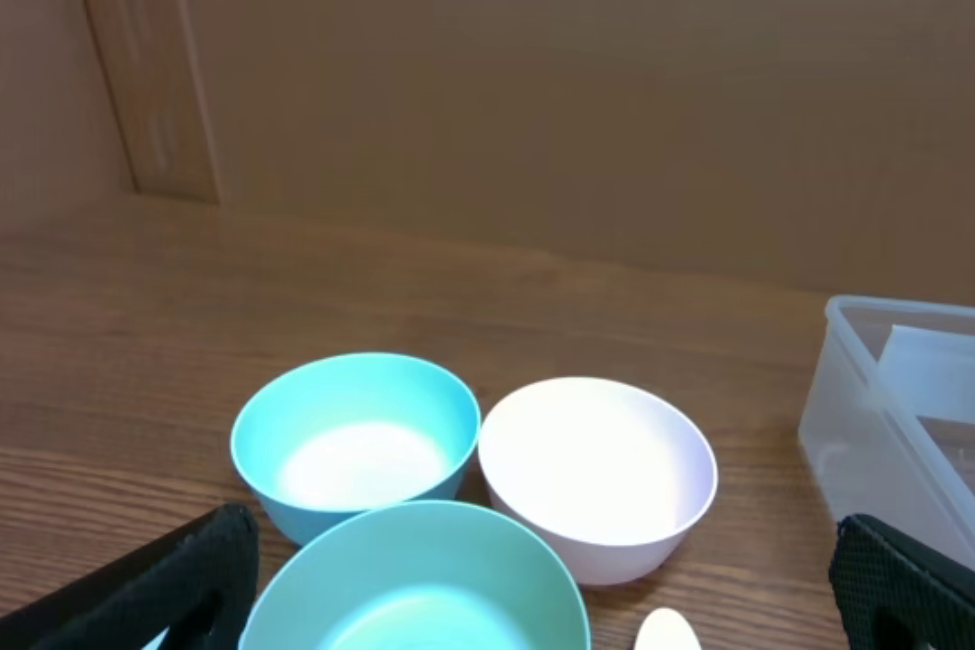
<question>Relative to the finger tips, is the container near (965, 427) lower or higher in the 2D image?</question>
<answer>Higher.</answer>
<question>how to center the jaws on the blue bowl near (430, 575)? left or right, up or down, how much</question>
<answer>Left: 2.1 inches; down: 5.5 inches.</answer>
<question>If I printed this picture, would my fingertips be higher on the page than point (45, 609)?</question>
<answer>Yes.</answer>
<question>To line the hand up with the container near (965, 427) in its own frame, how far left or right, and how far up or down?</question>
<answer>Right: 10.8 inches; down: 6.2 inches.</answer>
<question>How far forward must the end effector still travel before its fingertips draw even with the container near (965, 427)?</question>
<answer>About 9.7 inches.</answer>
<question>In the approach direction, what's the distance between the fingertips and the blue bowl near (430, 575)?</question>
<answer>About 4.4 inches.</answer>
